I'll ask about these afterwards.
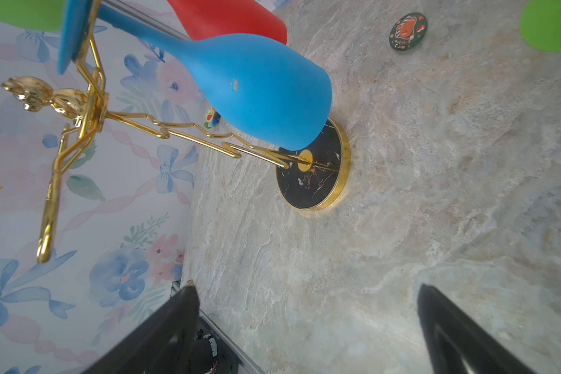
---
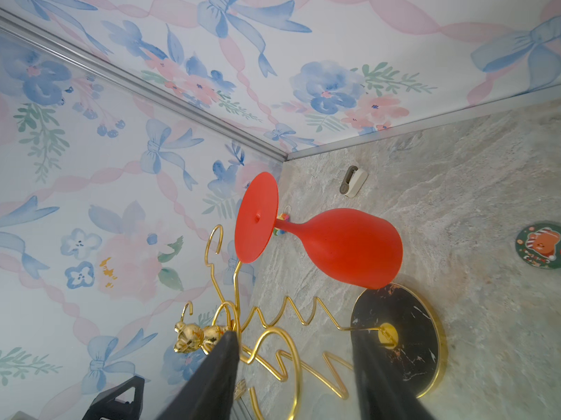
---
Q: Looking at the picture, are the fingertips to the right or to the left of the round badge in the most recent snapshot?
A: left
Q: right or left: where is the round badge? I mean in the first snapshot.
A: right
